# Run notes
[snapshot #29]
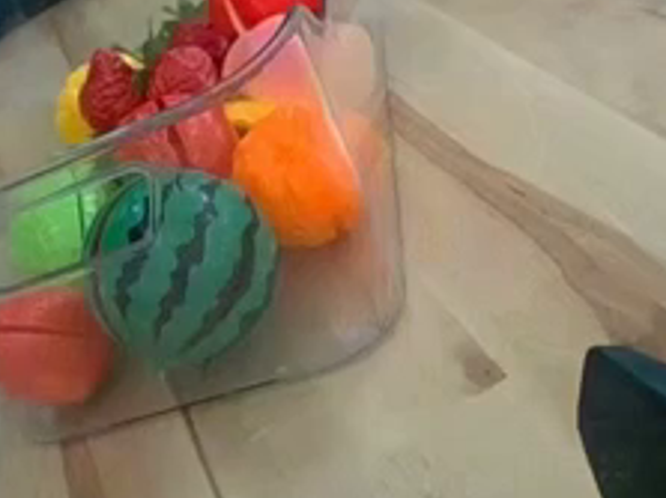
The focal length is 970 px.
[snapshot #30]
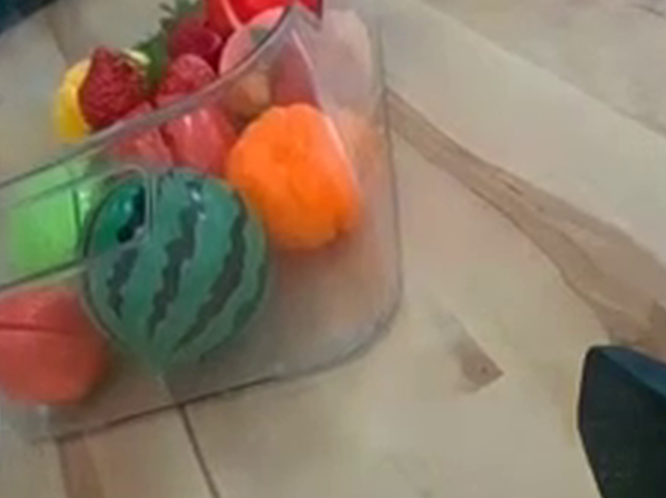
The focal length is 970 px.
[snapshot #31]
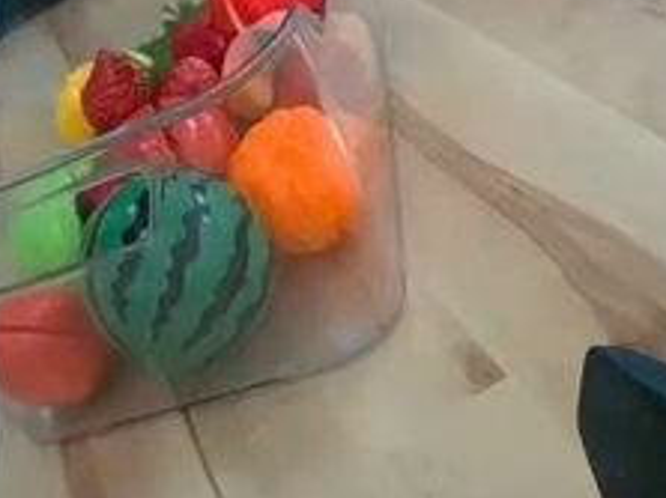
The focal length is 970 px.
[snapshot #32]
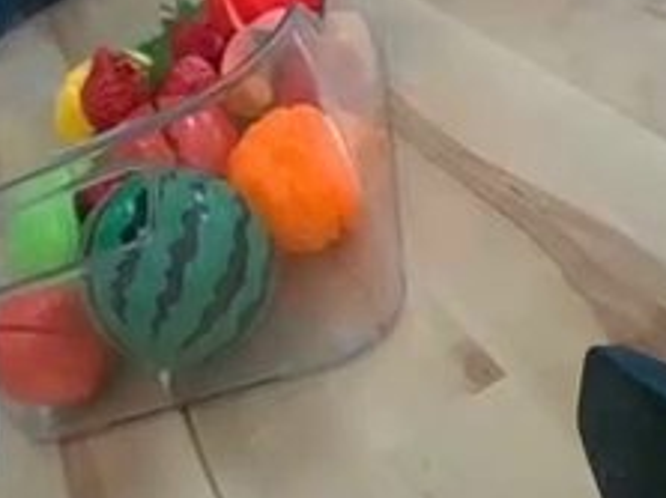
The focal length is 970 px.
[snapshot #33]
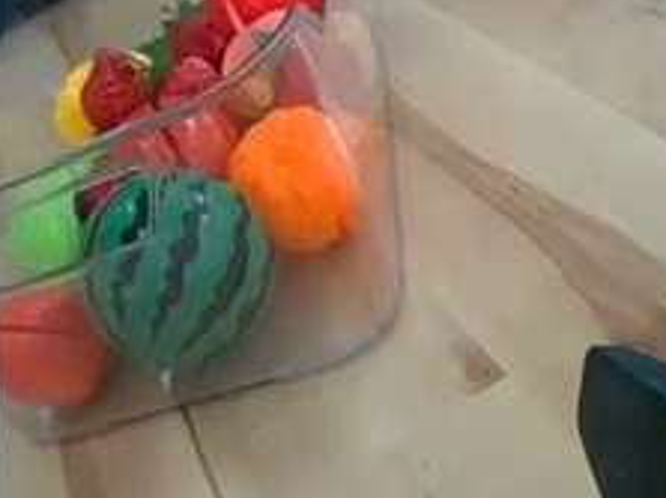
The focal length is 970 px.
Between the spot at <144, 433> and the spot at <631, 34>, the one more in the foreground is the spot at <144, 433>.
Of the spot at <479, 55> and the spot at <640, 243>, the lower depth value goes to the spot at <640, 243>.
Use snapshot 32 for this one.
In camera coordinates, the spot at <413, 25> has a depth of 17.4 inches.
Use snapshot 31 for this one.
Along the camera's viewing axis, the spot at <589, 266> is 11.5 inches out.
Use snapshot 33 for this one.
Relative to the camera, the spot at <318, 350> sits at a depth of 12.2 inches.
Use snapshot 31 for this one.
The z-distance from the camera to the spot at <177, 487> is 11.4 inches.
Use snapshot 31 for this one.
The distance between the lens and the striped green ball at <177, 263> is 11.2 inches.
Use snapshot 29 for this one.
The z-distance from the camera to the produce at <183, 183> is 11.6 inches.
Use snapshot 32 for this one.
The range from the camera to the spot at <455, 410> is 10.7 inches.
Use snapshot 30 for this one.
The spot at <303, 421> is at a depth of 11.4 inches.
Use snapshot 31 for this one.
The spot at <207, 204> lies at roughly 11.4 inches from the camera.
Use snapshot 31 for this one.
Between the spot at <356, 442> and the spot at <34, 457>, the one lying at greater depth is the spot at <34, 457>.
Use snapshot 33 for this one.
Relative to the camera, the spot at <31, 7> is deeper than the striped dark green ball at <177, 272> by 16.0 inches.
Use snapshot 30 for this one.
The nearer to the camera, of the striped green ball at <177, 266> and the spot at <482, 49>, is the striped green ball at <177, 266>.
